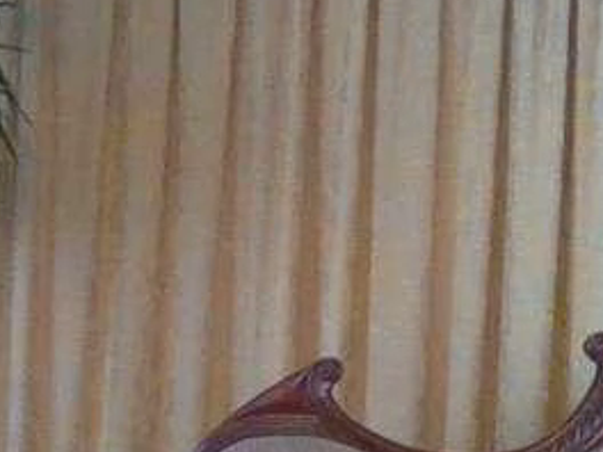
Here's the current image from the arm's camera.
Looking through the camera, point 295,179 is about two hundred forty centimetres away.
The distance between the lens and point 49,373 is two hundred thirty-eight centimetres.
Point 245,309 appears at a camera distance of two hundred forty centimetres.
The range from the camera to point 238,286 is two hundred forty centimetres.
Point 480,69 has a depth from the camera of two hundred forty-two centimetres.
Point 558,307 lies at roughly two hundred thirty-two centimetres from the camera.
